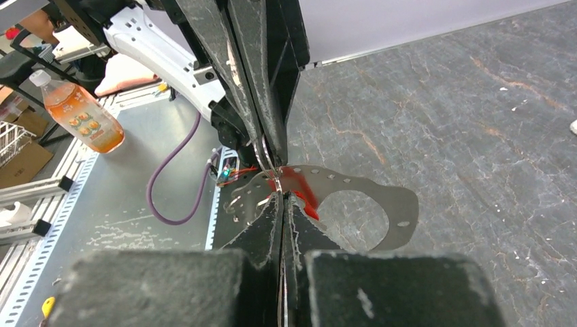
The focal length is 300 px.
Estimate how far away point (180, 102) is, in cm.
73.1
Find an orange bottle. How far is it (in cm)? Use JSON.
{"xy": [75, 109], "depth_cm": 59.8}
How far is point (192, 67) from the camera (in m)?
0.432
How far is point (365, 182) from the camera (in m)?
0.451
